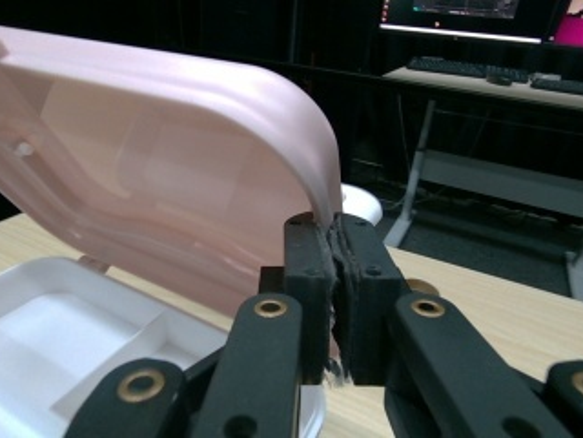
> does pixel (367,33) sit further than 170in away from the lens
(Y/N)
N.
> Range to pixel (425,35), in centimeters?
158.1cm.
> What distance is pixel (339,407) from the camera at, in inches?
12.9in.
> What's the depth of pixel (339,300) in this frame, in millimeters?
86mm.
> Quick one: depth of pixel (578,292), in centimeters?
156.2cm.
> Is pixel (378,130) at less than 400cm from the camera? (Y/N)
Y.
